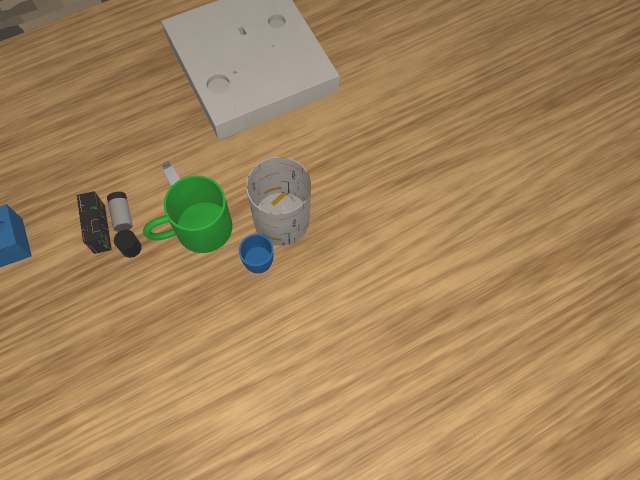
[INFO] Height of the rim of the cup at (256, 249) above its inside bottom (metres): 0.035 m
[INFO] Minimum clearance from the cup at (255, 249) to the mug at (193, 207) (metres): 0.029 m
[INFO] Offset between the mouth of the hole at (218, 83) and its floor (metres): 0.009 m
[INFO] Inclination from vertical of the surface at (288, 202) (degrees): 90 degrees
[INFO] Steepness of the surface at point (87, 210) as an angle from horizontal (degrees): 0 degrees
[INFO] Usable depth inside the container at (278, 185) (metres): 0.097 m
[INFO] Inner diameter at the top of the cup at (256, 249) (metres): 0.040 m
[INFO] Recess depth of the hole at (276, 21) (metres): 0.011 m
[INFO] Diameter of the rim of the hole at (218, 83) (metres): 0.034 m
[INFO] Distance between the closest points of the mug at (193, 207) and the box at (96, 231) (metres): 0.054 m
